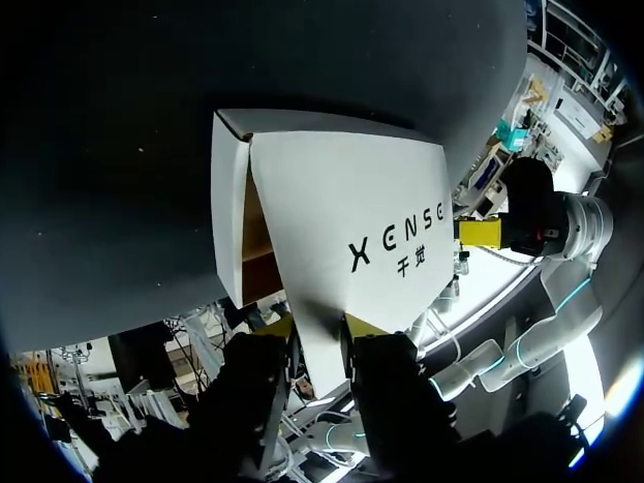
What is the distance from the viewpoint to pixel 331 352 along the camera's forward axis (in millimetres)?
121

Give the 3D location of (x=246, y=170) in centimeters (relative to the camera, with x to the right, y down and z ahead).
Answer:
(-2.8, -2.6, 7.4)

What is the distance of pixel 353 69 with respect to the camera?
0.109m

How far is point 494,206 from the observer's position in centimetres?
330.0

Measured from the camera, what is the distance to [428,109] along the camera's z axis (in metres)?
0.188

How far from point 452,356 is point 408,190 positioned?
561.6 cm

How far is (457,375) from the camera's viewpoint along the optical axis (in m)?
0.471

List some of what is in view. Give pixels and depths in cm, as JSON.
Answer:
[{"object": "printed lid", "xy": [362, 210], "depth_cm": 11.4}]

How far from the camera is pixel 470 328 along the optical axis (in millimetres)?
3867

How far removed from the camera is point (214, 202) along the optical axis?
11.5cm

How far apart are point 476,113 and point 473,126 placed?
43 mm

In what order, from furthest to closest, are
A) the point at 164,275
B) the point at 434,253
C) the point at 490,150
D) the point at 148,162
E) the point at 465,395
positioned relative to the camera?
the point at 465,395, the point at 490,150, the point at 434,253, the point at 164,275, the point at 148,162

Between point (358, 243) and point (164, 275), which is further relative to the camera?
point (164, 275)

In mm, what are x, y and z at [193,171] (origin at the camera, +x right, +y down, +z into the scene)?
(-71, -39, 102)

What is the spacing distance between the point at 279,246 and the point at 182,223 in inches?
3.22

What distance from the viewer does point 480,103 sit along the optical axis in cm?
25.3

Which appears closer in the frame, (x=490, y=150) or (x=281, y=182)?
(x=281, y=182)

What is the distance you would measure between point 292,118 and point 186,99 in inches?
2.10
